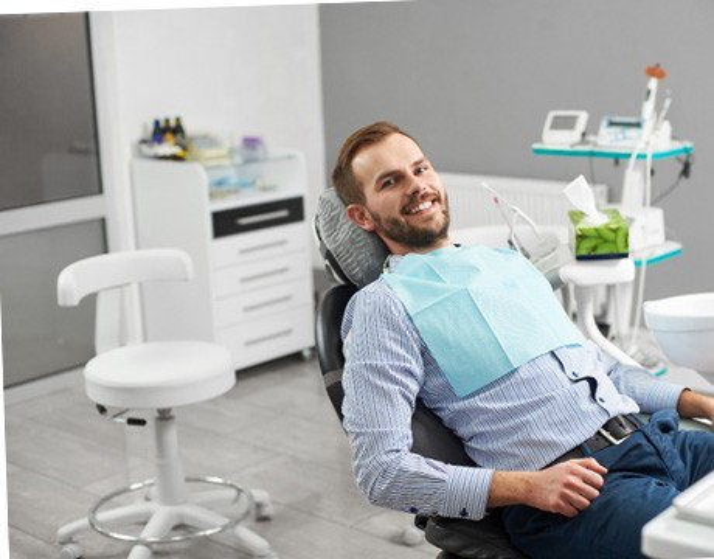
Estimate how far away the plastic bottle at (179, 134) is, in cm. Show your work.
Opposite edges: (176, 116), (183, 147)
Real size: about 11.5 cm
Apparent size = sqrt((183 - 176)^2 + (147 - 116)^2) = 32 px
Focal length: about 1200 px
Distance from the camera = focal length * real size / apparent size = 1200 * 11.5 / 32 = 431.2 cm
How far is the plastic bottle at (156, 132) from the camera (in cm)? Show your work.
Opposite edges: (158, 118), (156, 143)
Real size: about 8.6 cm
Apparent size = sqrt((158 - 156)^2 + (143 - 118)^2) = 25 px
Distance from the camera = focal length * real size / apparent size = 1200 * 8.6 / 25 = 412.8 cm
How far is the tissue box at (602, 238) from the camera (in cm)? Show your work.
Opposite edges: (572, 233), (629, 233)
Real size: about 14.7 cm
Apparent size = 629 - 572 = 57 px
Distance from the camera = focal length * real size / apparent size = 1200 * 14.7 / 57 = 309.5 cm
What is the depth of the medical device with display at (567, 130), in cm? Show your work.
Opposite edges: (542, 128), (586, 128)
Real size: about 13.7 cm
Apparent size = 586 - 542 = 44 px
Distance from the camera = focal length * real size / apparent size = 1200 * 13.7 / 44 = 373.6 cm
